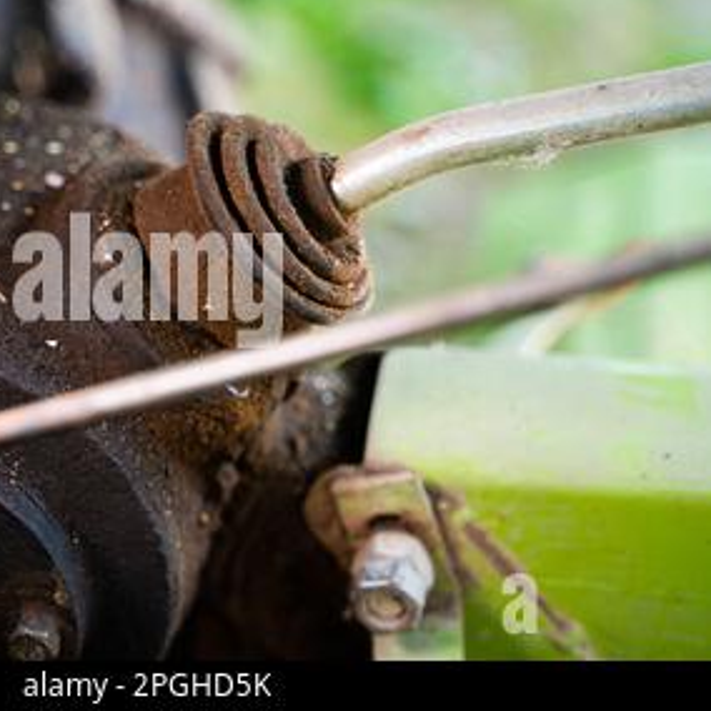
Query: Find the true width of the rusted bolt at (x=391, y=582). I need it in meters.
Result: 0.017
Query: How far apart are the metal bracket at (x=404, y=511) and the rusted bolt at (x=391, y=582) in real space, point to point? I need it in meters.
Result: 0.018
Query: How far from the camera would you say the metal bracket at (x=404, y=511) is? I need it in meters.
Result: 0.487
